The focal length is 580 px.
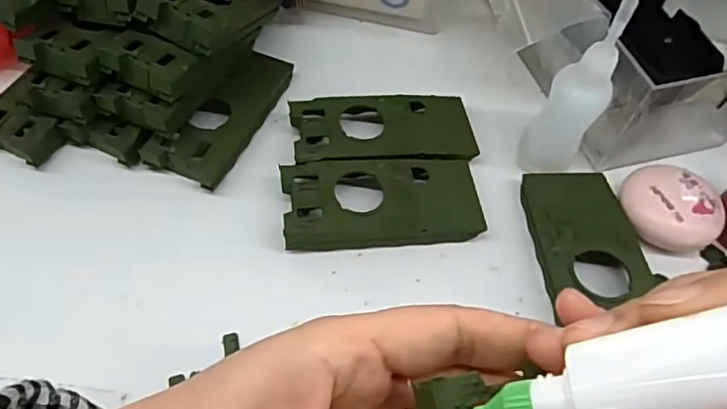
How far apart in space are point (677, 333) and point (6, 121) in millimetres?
334

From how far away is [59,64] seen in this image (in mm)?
295

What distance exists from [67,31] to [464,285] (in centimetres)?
25.1

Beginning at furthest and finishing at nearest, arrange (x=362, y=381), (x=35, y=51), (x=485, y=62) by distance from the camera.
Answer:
(x=485, y=62), (x=35, y=51), (x=362, y=381)

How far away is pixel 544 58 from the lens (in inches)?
14.69

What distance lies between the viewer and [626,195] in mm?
323

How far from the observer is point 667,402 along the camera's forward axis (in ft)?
0.40

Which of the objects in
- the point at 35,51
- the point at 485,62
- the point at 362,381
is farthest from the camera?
the point at 485,62

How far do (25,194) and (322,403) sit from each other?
24.1 cm

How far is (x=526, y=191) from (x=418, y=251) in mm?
69

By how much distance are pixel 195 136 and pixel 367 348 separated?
0.19m

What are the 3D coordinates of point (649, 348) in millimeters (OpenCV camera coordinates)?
(57, 29, 126)

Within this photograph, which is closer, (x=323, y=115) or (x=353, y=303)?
(x=353, y=303)

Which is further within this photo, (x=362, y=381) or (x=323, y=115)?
(x=323, y=115)

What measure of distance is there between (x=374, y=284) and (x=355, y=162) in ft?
0.22

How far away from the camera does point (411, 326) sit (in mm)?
177

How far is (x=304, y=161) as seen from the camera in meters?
0.32

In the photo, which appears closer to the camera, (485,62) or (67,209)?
(67,209)

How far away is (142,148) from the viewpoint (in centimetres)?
31.2

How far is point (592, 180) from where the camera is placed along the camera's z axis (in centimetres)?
33.3

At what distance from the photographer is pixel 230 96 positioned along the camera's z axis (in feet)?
1.10

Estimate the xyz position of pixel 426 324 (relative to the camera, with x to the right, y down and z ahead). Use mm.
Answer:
(18, 35, 178)

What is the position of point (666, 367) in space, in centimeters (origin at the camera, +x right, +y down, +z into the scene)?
(5.9, 3.2, 12.3)
